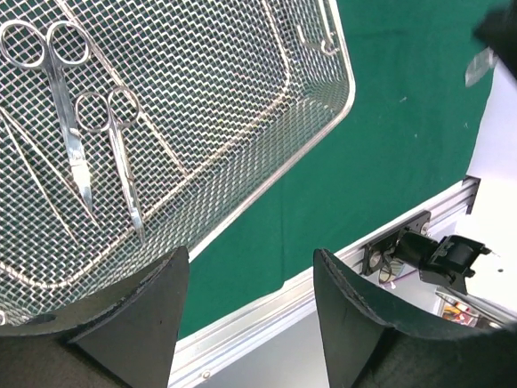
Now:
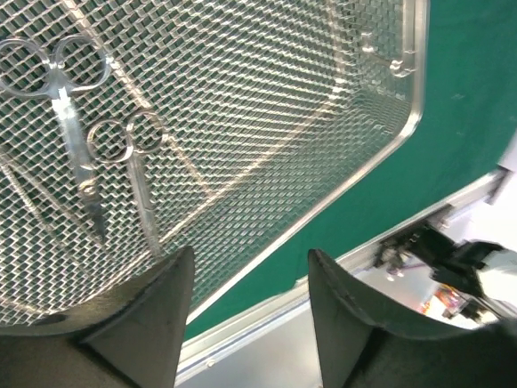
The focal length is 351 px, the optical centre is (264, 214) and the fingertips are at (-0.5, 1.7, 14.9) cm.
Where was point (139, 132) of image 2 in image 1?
[119, 107]
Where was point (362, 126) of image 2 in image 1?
[312, 109]
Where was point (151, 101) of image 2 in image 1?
[127, 80]
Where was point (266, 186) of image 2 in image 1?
[236, 169]
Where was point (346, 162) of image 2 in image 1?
[302, 136]
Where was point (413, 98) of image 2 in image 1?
[348, 77]
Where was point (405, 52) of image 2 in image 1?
[329, 34]
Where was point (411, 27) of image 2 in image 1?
[329, 12]
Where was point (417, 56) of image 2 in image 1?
[340, 37]
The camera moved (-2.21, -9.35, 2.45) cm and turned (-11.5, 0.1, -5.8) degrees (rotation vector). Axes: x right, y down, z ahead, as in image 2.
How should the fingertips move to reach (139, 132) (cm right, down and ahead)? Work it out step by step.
In image 1: (119, 107)
Lens distortion: small
Corrected for the turn = (119, 107) rotated by (11.5, -0.1, 5.8) degrees = (121, 8)
Shift in y = 8 - 132 = -124 px
Pixels from centre = 8 - 214 = -206 px
Depth = (focal length * move down - pixels from centre * move ahead) / shift = (351 * (-9.35) - (-206) * 2.45) / (-124) = (-3281.85 - (-504.7)) / (-124) = -2777.15 / (-124) = 22.4 cm
Right of the camera = (x - centre x) * depth / focal length = (139 - 264) * 22.4 / 351 = -8.0 cm
Down from the camera = (y - centre y) * depth / focal length = (132 - 214) * 22.4 / 351 = -5.2 cm
From the fingertips = (right, down, depth) - fingertips = (-8.0, -5.2, 22.4) - (-0.5, 1.7, 14.9) = (-7.5, -6.9, 7.5) cm
If I closed now, would that point be between the fingertips? no
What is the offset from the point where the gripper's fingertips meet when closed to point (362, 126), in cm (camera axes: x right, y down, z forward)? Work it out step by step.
In image 1: (312, 109)
Lens distortion: small
Corrected for the turn = (312, 109) rotated by (11.5, -0.1, 5.8) degrees = (330, 32)
Shift in y = 32 - 126 = -94 px
Pixels from centre = 32 - 214 = -182 px
Depth = (focal length * move down - pixels from centre * move ahead) / shift = (351 * (-9.35) - (-182) * 2.45) / (-94) = (-3281.85 - (-445.9)) / (-94) = -2835.95 / (-94) = 30.2 cm
Right of the camera = (x - centre x) * depth / focal length = (362 - 264) * 30.2 / 351 = 8.4 cm
Down from the camera = (y - centre y) * depth / focal length = (126 - 214) * 30.2 / 351 = -7.6 cm
From the fingertips = (right, down, depth) - fingertips = (8.4, -7.6, 30.2) - (-0.5, 1.7, 14.9) = (8.9, -9.3, 15.3) cm
If I closed now, would that point be between the fingertips? no
